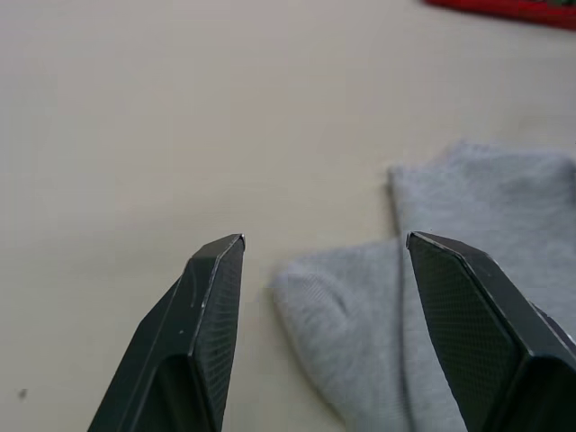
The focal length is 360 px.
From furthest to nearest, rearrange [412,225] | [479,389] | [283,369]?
[412,225]
[283,369]
[479,389]

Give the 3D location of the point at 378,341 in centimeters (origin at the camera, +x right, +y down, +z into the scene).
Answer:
(3.6, 5.1, 14.1)

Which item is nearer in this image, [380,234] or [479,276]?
[479,276]

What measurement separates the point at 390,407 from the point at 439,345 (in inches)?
2.46

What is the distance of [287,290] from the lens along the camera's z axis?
154 mm

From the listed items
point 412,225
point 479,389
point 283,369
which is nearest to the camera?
point 479,389

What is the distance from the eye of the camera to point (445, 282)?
77mm

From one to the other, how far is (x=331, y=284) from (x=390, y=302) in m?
0.026

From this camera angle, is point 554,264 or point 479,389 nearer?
point 479,389

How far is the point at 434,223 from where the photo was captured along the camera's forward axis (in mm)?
187

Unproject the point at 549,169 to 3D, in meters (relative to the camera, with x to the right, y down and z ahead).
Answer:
(0.161, -0.028, 0.215)

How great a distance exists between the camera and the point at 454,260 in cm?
7.4

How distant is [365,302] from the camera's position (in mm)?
152

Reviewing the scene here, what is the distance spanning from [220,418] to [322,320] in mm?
81

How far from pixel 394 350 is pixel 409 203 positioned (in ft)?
0.280

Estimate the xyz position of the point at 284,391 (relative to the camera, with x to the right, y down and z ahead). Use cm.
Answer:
(-0.1, 6.4, 12.6)

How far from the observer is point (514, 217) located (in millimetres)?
191

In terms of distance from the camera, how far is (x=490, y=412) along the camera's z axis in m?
0.062

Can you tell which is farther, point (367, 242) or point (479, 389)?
point (367, 242)

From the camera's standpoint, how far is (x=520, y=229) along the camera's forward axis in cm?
18.6

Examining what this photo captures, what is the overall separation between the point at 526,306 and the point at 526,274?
5.22 inches

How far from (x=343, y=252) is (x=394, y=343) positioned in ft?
0.154

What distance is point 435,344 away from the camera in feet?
0.273
